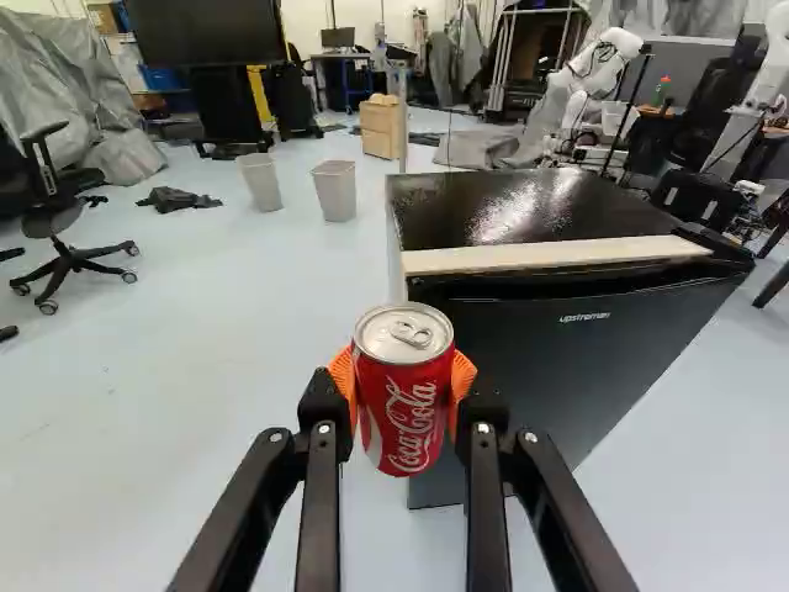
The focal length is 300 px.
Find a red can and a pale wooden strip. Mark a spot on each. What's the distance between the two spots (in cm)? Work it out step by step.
Red can: at (403, 342), depth ≈ 16.6 cm
Pale wooden strip: at (533, 255), depth ≈ 40.1 cm
Difference in the image plane ≈ 19.6 cm
Depth difference = 40.1 - 16.6 = 23.5 cm
Distance = sqrt(difference in the image plane^2 + depth difference^2) = sqrt(19.6^2 + 23.5^2) = 30.6 cm
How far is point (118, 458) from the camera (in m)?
0.903
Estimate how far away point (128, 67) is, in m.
3.640
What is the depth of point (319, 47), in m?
5.933
